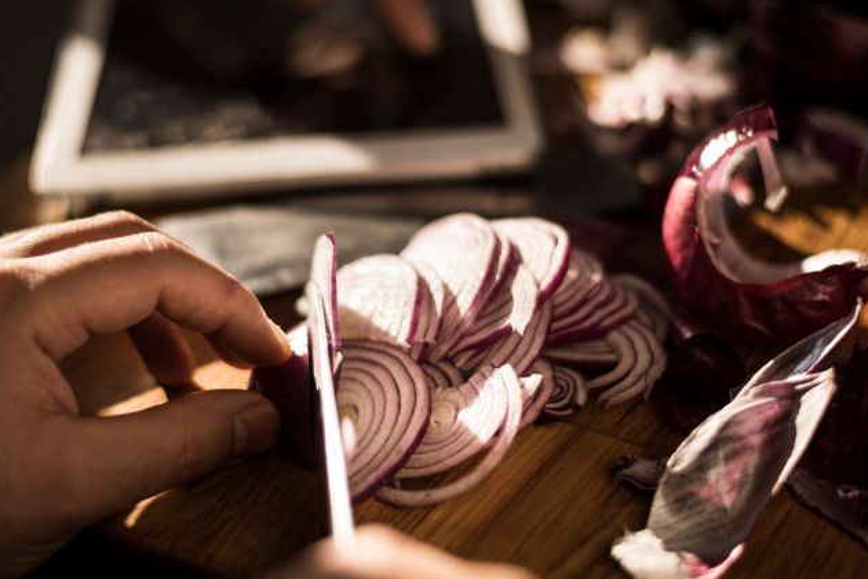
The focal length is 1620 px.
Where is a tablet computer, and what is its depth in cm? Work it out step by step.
Pixel: (283, 73)
Edges: (51, 90), (527, 48)
Span in pixels = √((527 − 51)² + (90 − 48)²) = 478 px
Physical span ≈ 23.0 cm
Distance from the camera = focal length × physical span / span in pixels = 1620 × 23.0 / 478 = 77.9 cm
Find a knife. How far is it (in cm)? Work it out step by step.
Pixel: (328, 418)
Edges: (312, 280), (345, 550)
Span in pixels = √((345 − 312)² + (550 − 280)²) = 272 px
Physical span ≈ 8.5 cm
Distance from the camera = focal length × physical span / span in pixels = 1620 × 8.5 / 272 = 50.6 cm
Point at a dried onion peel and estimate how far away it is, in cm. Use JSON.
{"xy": [755, 280], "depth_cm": 61.1}
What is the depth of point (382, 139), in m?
0.732
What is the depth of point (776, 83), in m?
0.716
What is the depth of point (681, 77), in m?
0.762
